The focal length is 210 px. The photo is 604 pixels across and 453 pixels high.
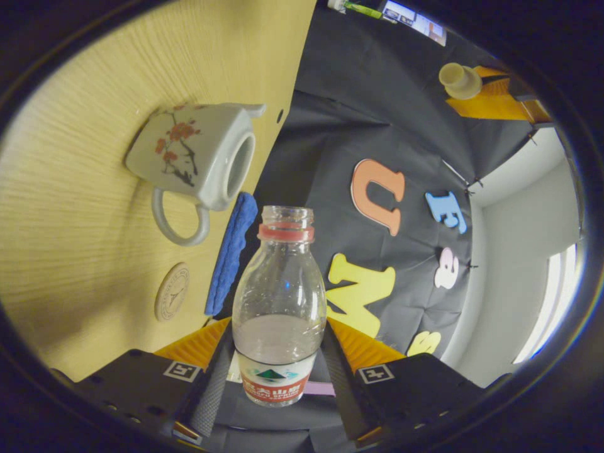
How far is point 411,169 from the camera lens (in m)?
0.916

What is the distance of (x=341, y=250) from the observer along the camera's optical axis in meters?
0.726

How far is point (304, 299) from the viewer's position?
0.107 m

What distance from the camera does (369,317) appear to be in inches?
27.20

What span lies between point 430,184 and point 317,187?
73.8 cm

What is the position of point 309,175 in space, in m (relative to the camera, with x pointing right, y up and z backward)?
(0.030, 0.218, -0.735)

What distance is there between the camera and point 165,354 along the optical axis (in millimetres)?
67

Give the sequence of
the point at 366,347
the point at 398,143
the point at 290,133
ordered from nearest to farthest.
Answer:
1. the point at 366,347
2. the point at 290,133
3. the point at 398,143

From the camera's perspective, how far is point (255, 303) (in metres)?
0.105

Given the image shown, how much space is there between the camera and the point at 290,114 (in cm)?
75.4

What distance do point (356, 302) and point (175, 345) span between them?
719mm

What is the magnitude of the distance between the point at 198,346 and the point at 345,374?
0.267 ft

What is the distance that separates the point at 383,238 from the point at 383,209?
0.144 meters

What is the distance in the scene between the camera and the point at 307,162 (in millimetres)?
742

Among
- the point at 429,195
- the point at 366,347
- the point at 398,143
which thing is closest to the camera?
the point at 366,347

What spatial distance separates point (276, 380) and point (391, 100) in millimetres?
1030

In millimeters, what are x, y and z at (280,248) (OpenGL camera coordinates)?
(-12, -14, -112)

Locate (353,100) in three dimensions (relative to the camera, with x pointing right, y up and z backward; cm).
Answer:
(24.0, 61.6, -68.7)

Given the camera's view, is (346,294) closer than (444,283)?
Yes

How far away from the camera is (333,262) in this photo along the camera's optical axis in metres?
0.708

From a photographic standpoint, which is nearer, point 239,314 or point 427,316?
point 239,314

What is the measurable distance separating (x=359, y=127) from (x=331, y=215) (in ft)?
1.741

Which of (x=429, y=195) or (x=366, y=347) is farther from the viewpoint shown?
(x=429, y=195)
